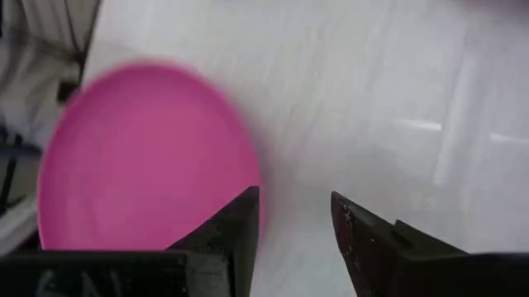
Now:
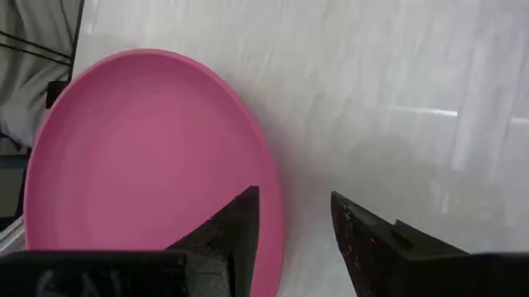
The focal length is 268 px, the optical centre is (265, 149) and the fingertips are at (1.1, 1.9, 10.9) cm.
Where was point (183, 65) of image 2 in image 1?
[184, 78]
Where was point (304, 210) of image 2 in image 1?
[288, 209]
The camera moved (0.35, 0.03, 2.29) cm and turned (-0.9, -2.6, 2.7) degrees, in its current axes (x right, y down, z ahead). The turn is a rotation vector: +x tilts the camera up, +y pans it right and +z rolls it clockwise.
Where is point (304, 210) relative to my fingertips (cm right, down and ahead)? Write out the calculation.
In image 1: (288, 209)
Lens distortion: small
Without the rotation = (288, 209) rotated by (0.9, 2.6, -2.7) degrees = (303, 203)
Disparity in y = 203 - 210 = -7 px, too small to triangulate
Depth by eye ~ 12.5 cm
Right of the camera = (x - centre x) * depth / focal length = (304 - 265) * 12.5 / 268 = 1.8 cm
Down from the camera = (y - centre y) * depth / focal length = (210 - 149) * 12.5 / 268 = 2.8 cm
From the fingertips = (right, down, depth) - fingertips = (1.8, 2.8, 12.5) - (1.1, 1.9, 10.9) = (0.7, 0.9, 1.6) cm
Between the fingers? maybe
